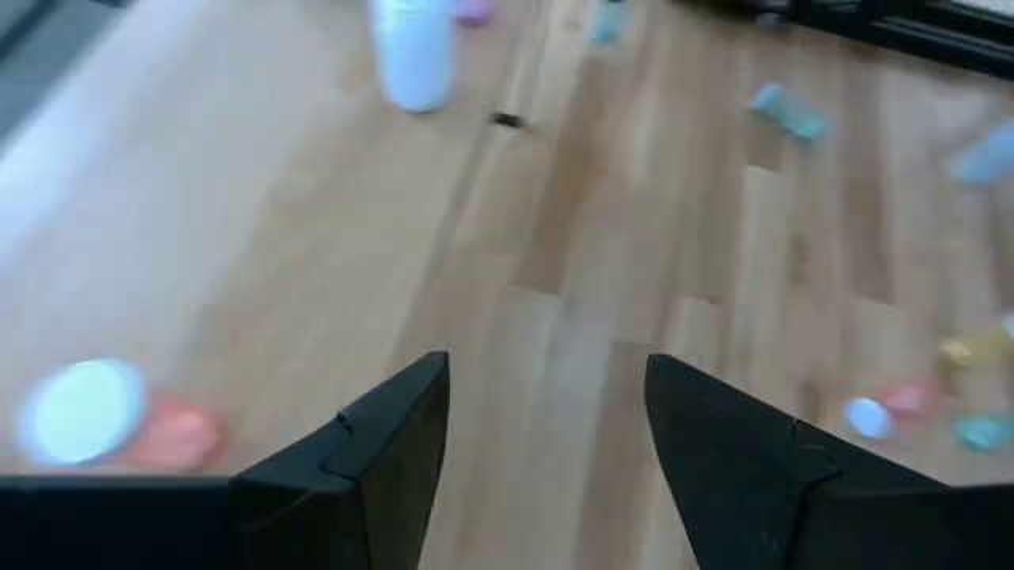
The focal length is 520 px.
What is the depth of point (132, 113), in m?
0.237
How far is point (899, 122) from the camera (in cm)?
49.3
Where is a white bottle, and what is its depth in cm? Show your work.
Location: (428, 40)
Edge pixels: (376, 56), (457, 56)
Size in the image = 457 - 376 = 81 px
True size ~ 3.7 cm
Depth = focal length * true size / size in the image = 520 * 3.7 / 81 = 23.8 cm
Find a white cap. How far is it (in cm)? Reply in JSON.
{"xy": [86, 404], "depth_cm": 13.0}
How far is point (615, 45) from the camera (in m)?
0.494
